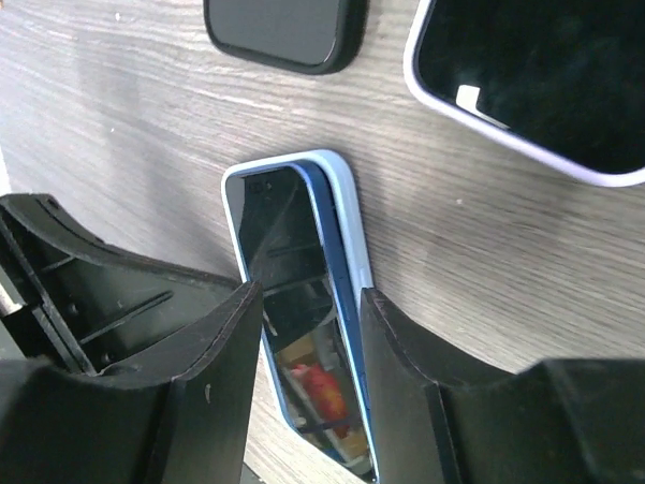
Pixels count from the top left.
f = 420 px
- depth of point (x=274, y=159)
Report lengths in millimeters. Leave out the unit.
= 180
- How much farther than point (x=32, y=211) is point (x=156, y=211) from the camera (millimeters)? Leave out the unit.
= 80
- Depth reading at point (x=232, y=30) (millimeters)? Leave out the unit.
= 168
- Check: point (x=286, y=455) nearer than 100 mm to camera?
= no
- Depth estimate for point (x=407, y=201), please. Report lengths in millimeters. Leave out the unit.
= 154
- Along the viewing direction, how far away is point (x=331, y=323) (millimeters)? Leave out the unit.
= 176
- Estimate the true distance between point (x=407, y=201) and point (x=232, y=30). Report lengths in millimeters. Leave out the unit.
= 98
